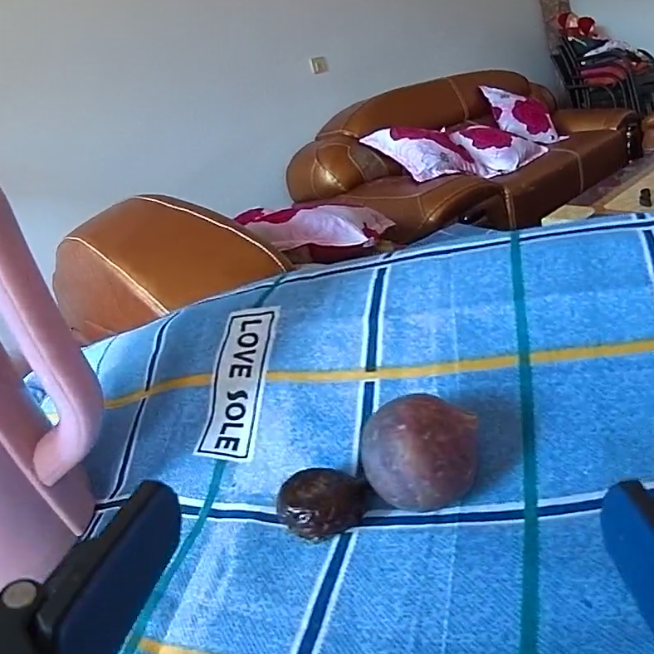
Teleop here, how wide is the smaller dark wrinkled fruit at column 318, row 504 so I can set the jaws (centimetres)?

3.9 centimetres

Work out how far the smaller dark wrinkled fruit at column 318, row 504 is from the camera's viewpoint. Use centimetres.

20.0 centimetres

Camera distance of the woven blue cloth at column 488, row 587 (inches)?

6.6 inches

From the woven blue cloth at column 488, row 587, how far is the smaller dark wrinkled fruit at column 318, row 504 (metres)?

0.076 metres

